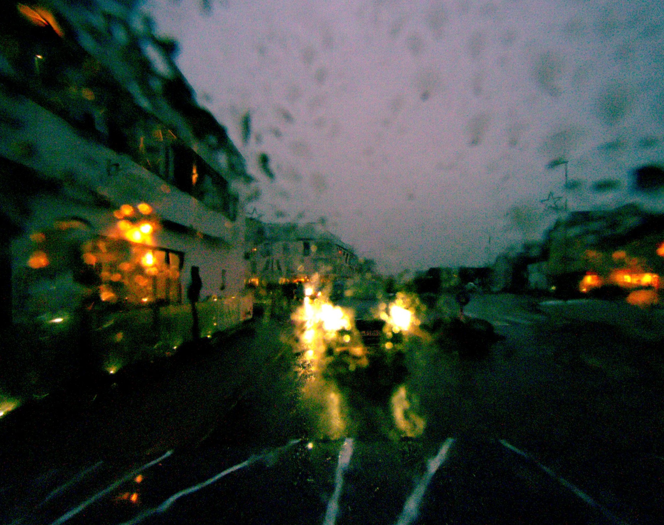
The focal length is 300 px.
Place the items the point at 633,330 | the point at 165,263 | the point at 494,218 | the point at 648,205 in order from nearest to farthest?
the point at 494,218, the point at 633,330, the point at 165,263, the point at 648,205

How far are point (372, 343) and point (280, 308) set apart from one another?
10.3 m

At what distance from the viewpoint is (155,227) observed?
905cm

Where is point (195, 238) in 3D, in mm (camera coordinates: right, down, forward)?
(-4999, -841, 11507)

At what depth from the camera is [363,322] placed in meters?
5.95

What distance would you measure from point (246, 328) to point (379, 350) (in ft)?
17.1

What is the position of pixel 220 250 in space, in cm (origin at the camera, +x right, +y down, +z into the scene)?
(-495, -46, 1382)

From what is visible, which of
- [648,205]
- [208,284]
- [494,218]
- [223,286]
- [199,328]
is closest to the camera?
[199,328]

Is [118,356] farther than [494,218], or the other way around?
[494,218]

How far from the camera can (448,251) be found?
304 inches

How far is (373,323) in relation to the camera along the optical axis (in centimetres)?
616

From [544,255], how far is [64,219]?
197ft

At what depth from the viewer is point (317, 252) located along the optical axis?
162 feet

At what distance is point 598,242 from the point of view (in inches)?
1386

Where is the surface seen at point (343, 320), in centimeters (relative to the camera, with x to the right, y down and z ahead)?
(26, 123, 622)

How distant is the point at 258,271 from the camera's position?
183ft

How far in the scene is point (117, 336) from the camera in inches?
172

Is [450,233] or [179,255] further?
[179,255]

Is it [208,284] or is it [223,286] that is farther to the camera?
[223,286]

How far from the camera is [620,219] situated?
34.4m

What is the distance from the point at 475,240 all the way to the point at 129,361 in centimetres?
759

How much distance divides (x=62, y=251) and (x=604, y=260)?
47591 millimetres

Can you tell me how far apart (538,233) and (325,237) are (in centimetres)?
4119
